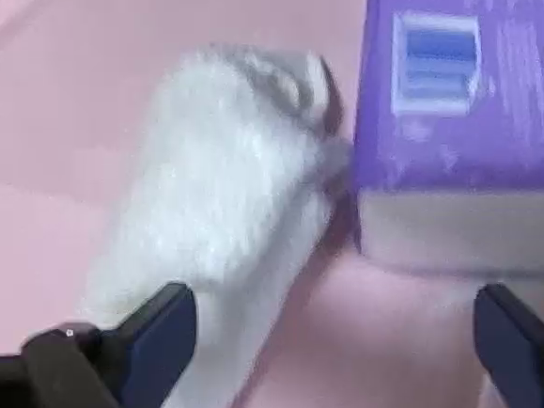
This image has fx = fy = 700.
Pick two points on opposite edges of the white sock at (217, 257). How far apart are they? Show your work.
Real size ≈ 5.5 cm
Edges: (110, 220), (293, 284)
Size in pixels = √((293 - 110)² + (284 - 220)²) = 194 px
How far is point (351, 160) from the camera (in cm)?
21.1
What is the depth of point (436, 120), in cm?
18.8
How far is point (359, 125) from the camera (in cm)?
19.5
